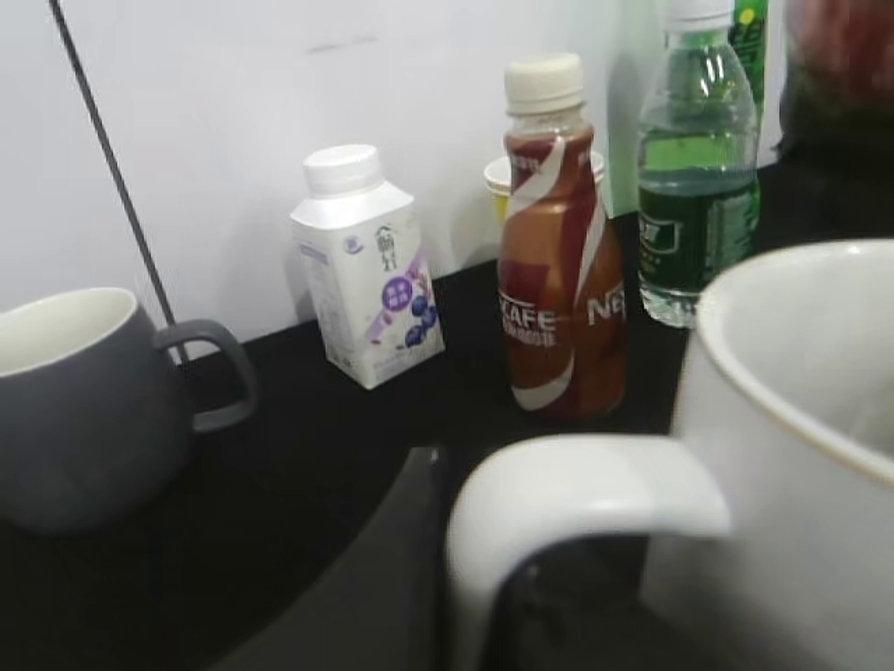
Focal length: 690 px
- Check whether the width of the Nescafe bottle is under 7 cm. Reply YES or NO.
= YES
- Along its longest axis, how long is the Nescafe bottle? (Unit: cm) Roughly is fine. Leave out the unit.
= 16
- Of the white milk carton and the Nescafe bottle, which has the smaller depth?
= Nescafe bottle
